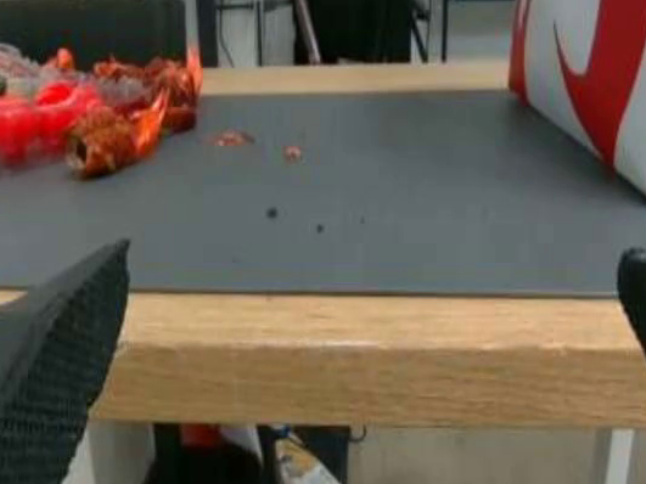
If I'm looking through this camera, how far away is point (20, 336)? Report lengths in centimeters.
8.7
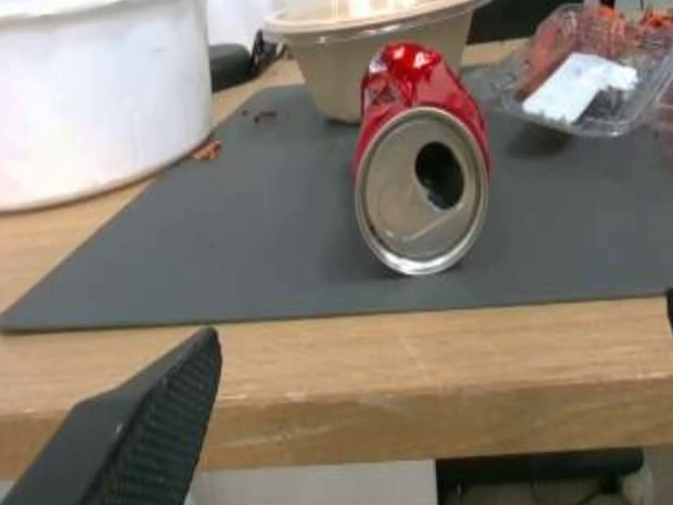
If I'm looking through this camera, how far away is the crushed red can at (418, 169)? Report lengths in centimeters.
22.2
